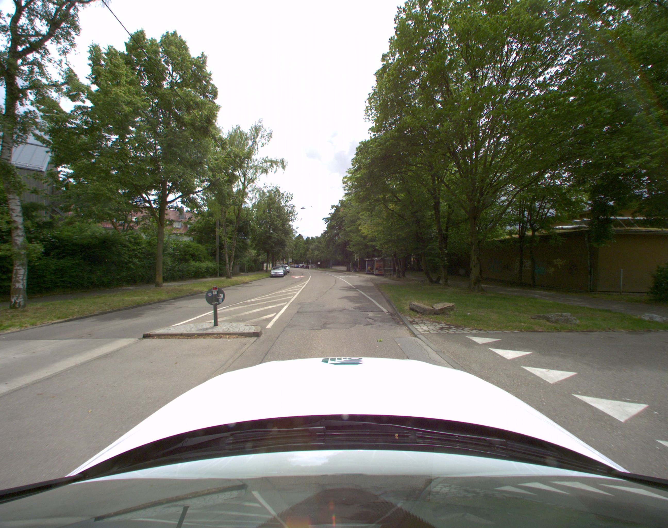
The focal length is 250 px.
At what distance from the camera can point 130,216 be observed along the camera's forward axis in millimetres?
11791

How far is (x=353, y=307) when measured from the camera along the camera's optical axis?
895 cm

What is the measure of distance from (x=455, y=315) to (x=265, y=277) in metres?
27.7

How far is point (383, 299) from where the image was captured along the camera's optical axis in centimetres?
1097

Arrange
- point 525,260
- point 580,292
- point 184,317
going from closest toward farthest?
point 184,317
point 580,292
point 525,260

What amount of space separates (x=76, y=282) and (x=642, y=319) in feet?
69.7

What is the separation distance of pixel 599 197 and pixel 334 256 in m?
50.7

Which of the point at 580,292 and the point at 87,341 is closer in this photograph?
the point at 87,341

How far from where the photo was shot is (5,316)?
6395 millimetres

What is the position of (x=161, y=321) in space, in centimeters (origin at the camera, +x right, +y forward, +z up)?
(-497, 701, -163)

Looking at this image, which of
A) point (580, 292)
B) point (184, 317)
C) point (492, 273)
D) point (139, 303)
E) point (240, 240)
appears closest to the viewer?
point (184, 317)

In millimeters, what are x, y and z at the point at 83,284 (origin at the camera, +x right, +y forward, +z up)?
(-12503, 12248, -1050)

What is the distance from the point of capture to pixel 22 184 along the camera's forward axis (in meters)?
6.58

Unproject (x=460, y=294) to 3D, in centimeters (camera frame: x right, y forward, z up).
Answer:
(605, 1244, -158)

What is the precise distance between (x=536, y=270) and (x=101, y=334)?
2502 centimetres

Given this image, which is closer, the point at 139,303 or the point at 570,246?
the point at 139,303

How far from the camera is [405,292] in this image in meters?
12.7

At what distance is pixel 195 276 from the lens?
2320 centimetres

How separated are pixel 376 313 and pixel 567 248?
17141 mm

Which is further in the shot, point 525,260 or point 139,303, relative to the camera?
point 525,260

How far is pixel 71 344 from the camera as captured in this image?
4831mm

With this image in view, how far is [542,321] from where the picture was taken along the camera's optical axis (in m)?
6.30

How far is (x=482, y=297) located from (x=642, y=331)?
571 centimetres
